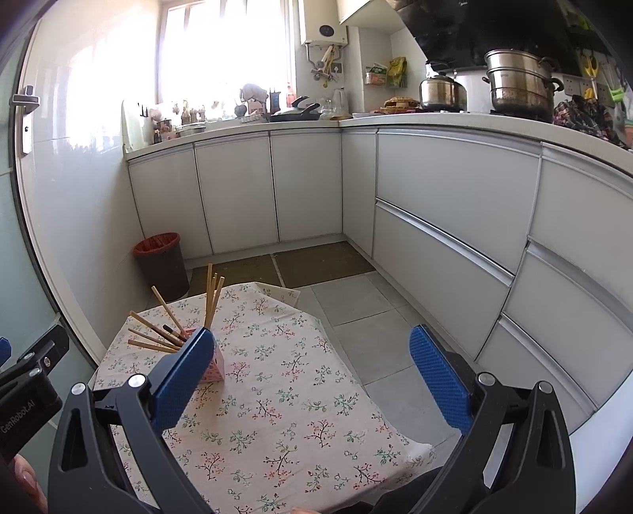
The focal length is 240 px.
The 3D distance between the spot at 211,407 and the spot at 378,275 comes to 1047 millimeters.
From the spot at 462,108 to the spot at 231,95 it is 1557 millimeters.
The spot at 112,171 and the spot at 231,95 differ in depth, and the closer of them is the spot at 112,171.
